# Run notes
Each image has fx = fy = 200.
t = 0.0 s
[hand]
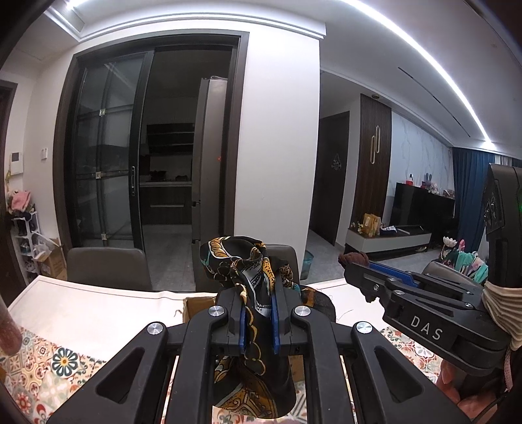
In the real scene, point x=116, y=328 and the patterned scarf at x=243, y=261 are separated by 0.514m, point to point.
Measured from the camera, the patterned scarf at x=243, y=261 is 0.114m away.
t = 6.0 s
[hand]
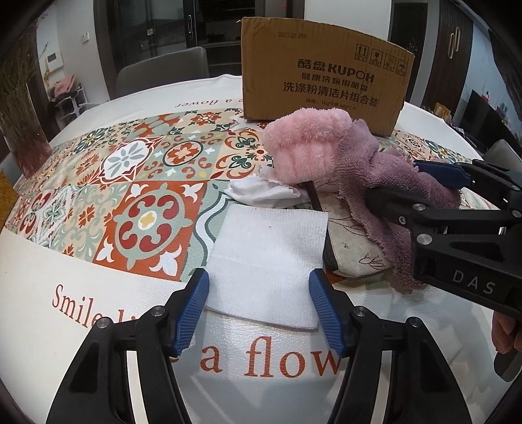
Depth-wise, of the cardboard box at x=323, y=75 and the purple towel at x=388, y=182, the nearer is the purple towel.
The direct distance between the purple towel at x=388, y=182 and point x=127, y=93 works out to 0.812m.
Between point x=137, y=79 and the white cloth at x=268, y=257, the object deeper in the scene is point x=137, y=79.
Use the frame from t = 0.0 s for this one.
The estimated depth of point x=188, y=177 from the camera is 3.271m.
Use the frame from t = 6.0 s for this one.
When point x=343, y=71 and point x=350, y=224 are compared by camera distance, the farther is point x=343, y=71.
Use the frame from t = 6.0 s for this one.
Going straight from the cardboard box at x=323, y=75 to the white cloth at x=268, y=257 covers 0.223m.
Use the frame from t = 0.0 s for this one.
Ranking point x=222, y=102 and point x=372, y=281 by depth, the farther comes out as point x=222, y=102.
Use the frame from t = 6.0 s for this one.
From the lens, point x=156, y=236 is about 0.144m away.
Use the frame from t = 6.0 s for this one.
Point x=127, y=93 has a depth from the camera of 0.499m.
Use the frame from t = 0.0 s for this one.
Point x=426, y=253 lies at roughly 2.729m from the camera.
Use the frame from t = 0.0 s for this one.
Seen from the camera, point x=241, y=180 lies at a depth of 1.350m.
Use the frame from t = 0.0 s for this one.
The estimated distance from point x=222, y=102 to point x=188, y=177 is 2.163m.
